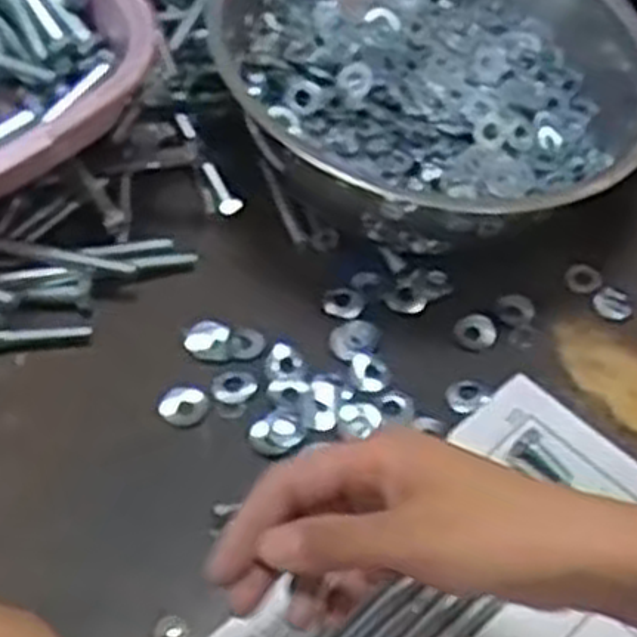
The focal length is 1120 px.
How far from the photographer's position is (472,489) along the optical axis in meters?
0.391

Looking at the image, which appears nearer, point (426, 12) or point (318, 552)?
point (318, 552)

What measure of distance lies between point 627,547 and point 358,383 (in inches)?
8.82

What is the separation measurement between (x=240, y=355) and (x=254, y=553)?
0.198m

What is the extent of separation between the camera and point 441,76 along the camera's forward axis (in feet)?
2.218

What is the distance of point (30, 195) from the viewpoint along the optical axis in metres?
0.647

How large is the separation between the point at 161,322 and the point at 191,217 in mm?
78

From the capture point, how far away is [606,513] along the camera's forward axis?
0.389m

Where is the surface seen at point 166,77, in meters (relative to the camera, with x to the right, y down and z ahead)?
(-0.083, -0.130, 0.620)

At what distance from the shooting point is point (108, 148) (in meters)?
0.634

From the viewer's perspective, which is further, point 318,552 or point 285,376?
point 285,376

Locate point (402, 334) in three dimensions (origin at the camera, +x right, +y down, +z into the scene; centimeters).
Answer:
(4.6, 0.9, 60.2)

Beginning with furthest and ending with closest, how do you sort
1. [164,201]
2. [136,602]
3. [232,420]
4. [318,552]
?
[164,201], [232,420], [136,602], [318,552]

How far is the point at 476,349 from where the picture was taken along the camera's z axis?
1.953ft

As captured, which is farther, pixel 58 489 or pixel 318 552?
pixel 58 489

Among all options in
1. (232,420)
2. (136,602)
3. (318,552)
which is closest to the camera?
(318,552)

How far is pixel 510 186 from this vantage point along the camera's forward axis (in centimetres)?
64.7

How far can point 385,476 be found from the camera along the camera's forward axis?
406 mm

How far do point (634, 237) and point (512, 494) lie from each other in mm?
301

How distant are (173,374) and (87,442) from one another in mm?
55

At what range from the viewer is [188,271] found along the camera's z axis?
24.58 inches

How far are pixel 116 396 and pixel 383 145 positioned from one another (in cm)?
21.0

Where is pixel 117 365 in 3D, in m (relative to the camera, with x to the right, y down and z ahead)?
(-0.104, 0.025, 0.582)
